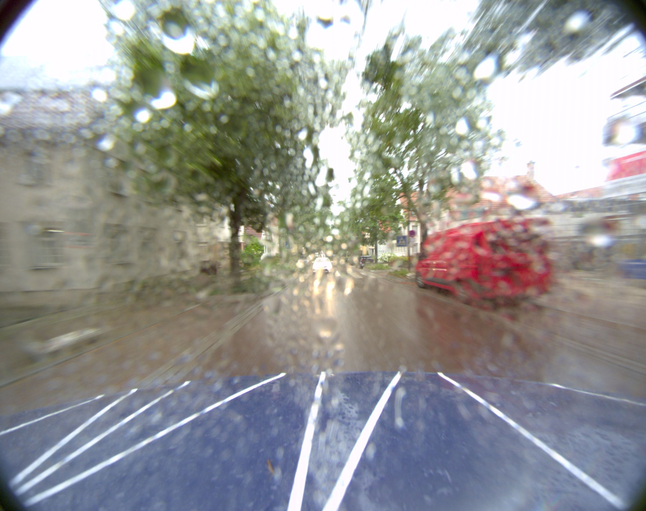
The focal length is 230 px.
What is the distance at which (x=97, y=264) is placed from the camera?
7.60 meters

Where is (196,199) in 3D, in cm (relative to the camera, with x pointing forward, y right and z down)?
(632, -356, -163)

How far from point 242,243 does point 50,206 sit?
16892 millimetres

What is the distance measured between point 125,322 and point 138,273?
4.46 m

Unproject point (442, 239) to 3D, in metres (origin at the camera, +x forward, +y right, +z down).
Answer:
(8.21, 4.28, -0.68)

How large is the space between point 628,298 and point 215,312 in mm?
13222

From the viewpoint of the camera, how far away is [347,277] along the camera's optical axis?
1808 cm

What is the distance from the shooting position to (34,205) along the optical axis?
708 centimetres

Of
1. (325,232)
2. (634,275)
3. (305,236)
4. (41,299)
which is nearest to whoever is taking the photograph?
(41,299)

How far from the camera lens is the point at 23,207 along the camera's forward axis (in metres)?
7.07

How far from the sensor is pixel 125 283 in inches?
344

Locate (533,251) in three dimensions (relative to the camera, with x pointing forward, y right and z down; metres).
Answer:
(6.17, 5.70, -0.17)

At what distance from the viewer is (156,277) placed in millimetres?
10450

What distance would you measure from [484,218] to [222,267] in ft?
69.9

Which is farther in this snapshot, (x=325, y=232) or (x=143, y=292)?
(x=325, y=232)

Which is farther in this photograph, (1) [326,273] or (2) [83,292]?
(1) [326,273]

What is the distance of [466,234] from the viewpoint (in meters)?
6.71

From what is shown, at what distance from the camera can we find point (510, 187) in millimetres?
24825

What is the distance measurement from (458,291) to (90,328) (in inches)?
399

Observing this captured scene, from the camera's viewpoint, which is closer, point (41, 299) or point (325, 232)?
point (41, 299)

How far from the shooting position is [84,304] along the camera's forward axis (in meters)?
7.33

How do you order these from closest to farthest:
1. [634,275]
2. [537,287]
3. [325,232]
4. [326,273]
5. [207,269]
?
[537,287] → [634,275] → [207,269] → [326,273] → [325,232]

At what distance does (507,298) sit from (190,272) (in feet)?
48.3
